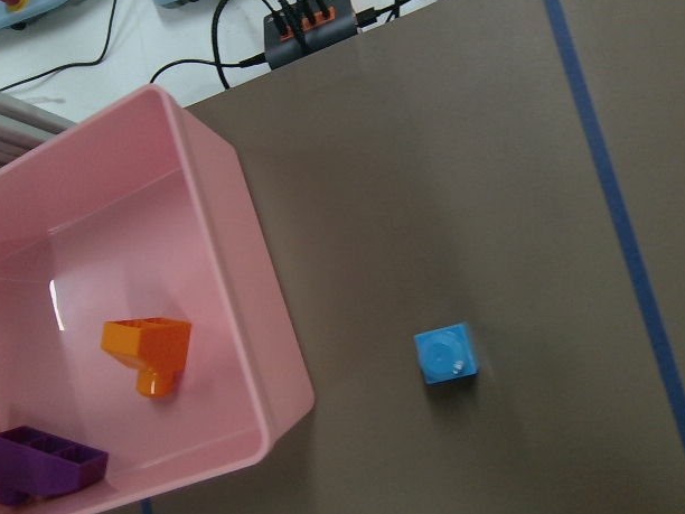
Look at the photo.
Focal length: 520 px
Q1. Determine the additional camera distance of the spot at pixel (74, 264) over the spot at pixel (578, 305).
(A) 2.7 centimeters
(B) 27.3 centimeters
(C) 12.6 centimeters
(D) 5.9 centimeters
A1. (C) 12.6 centimeters

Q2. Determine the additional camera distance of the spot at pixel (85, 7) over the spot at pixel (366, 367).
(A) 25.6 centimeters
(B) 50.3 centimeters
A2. (A) 25.6 centimeters

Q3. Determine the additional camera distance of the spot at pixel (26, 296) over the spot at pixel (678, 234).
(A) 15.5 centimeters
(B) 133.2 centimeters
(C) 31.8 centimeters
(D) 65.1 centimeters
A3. (A) 15.5 centimeters

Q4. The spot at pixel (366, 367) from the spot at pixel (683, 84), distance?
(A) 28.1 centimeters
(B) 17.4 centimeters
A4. (A) 28.1 centimeters

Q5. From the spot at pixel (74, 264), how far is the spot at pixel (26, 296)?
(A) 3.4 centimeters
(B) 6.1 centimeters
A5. (B) 6.1 centimeters

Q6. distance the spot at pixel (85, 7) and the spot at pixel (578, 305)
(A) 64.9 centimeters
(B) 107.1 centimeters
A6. (A) 64.9 centimeters

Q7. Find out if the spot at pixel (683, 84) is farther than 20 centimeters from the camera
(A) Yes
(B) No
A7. (A) Yes

